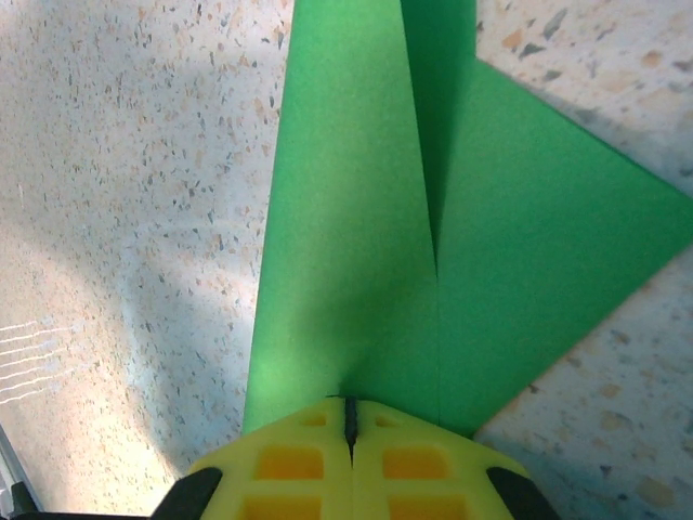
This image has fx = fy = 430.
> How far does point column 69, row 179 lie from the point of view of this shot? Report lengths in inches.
8.2 inches
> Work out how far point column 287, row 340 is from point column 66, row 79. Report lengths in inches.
7.0 inches
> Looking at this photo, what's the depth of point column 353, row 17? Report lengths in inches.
2.9 inches
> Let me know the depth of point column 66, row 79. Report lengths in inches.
7.5 inches
